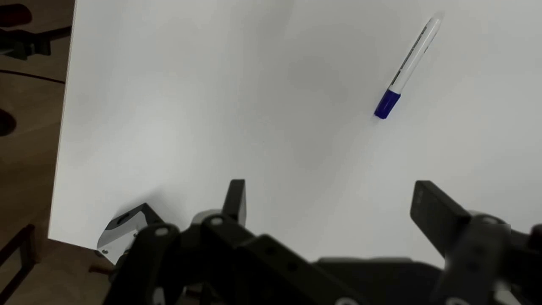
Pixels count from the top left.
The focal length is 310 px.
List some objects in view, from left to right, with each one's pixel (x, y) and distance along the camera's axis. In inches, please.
- white and black device: [119, 235], 17.7 in
- white marker blue cap: [390, 98], 16.2 in

